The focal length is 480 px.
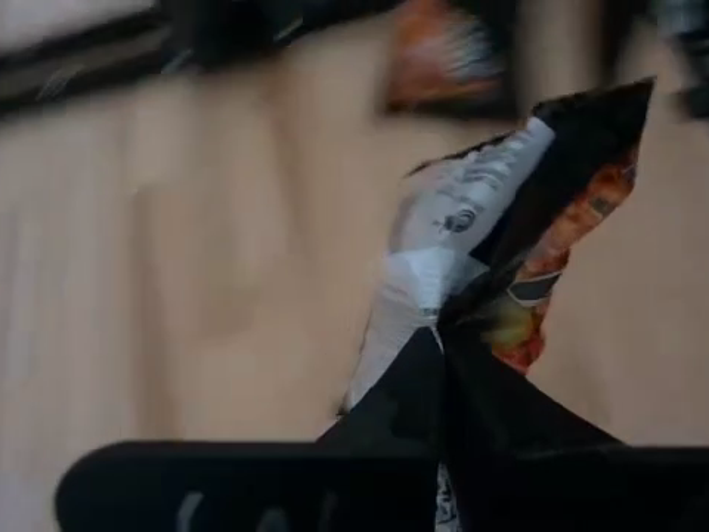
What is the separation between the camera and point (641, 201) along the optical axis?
0.342 metres

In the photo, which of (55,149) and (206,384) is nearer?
(206,384)

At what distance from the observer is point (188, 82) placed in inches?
18.64

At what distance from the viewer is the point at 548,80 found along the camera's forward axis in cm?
39.2

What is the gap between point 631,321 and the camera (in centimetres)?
31.7

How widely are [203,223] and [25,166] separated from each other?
0.659 feet

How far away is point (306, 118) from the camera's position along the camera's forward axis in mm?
431

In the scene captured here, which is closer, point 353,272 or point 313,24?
point 353,272

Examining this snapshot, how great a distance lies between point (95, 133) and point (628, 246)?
1.573 feet

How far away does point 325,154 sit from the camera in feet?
1.359

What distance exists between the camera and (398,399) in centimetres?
6.9

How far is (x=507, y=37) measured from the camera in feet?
1.220

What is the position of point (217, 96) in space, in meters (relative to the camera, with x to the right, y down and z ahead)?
(-0.125, -0.157, 0.460)

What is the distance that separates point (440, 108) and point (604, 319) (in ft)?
0.709

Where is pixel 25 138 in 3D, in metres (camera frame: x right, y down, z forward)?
(-0.314, -0.123, 0.491)

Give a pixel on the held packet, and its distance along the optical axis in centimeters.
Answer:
[501, 253], 10.8 centimeters

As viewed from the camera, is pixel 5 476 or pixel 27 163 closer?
pixel 5 476

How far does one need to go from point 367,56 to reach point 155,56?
0.207 meters
